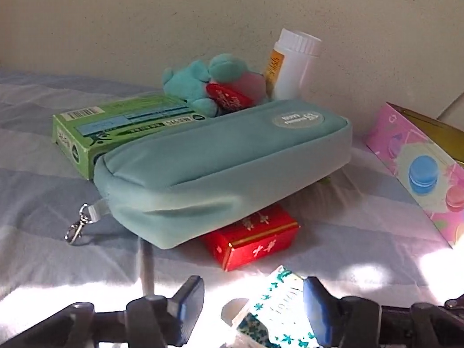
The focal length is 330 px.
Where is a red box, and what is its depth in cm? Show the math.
Location: (251, 237)
Opposite edges: (213, 256), (295, 220)
Apparent size = sqrt((295 - 213)^2 + (256 - 220)^2) = 90 px
Actual size: about 5.9 cm
Depth = focal length * actual size / apparent size = 330 * 5.9 / 90 = 21.6 cm
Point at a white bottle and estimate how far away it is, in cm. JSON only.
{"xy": [295, 62], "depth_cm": 29.9}
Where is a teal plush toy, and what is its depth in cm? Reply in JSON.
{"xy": [209, 75], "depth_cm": 27.8}
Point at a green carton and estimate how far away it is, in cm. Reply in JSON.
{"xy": [117, 124], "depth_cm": 23.9}
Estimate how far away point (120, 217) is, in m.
0.177
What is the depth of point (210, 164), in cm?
19.0
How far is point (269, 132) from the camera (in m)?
0.239
